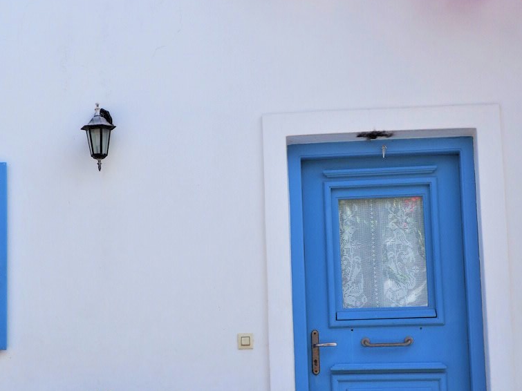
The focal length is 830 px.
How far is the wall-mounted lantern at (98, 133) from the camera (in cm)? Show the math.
Opposite edges: (96, 104), (99, 170)
Real size ≈ 35.0 cm
Size in the image = √((99 − 96)² + (170 − 104)²) = 66 px
Depth = focal length × real size ÷ size in the image = 830 × 35.0 ÷ 66 = 440.2 cm
